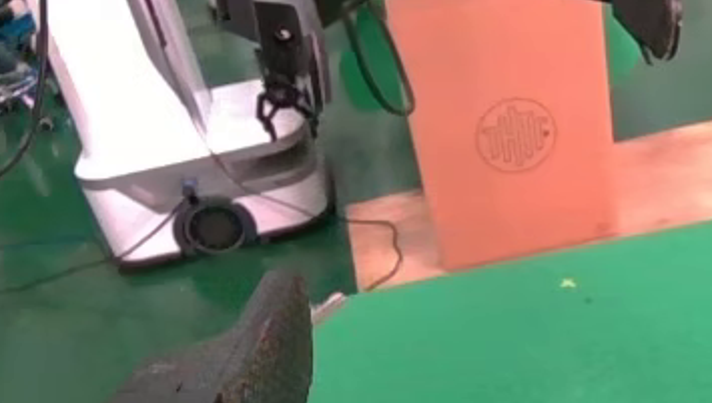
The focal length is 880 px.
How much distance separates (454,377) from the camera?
73.8cm

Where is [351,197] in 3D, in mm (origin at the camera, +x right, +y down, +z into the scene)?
(-1, -4, 1046)

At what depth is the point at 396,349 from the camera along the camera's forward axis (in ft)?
2.581

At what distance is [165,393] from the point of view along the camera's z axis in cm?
11.7

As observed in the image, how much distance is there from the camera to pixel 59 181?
3.904 ft

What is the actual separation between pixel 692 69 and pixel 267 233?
63.4 centimetres

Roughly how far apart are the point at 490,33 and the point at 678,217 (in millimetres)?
298

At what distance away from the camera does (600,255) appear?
854 millimetres

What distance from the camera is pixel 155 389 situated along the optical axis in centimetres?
11.8

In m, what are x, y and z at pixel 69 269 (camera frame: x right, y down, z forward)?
(-0.296, 0.075, 1.006)

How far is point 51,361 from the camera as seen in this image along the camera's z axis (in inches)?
34.14

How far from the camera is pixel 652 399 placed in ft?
2.204

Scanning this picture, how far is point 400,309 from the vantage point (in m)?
0.836

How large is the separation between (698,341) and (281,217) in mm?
459

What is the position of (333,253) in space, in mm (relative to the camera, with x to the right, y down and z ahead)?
(-20, 56, 955)
